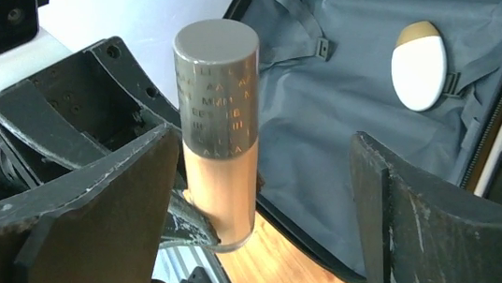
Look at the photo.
Q: how far to the grey cylindrical bottle from the fingertips
Give it in millimetres. Leave out the unit.
A: 37
